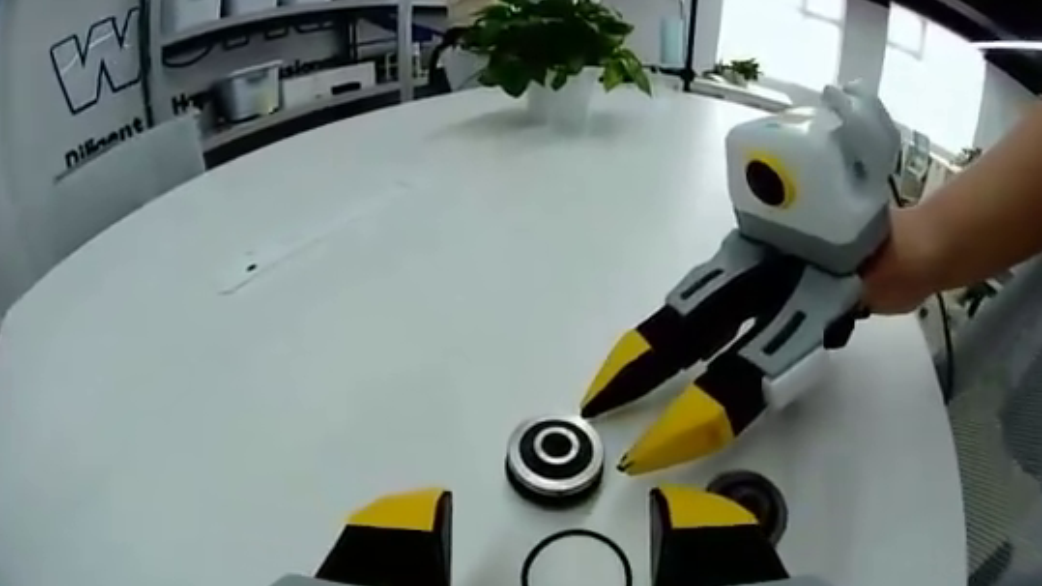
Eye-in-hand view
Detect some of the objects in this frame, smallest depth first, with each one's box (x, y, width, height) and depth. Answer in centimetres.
black round part: [708, 470, 81, 75]; 14.8 cm
black round part: [746, 161, 41, 46]; 15.9 cm
silver metal bearing: [505, 416, 100, 91]; 16.1 cm
green potted plant: [709, 58, 53, 29]; 352.4 cm

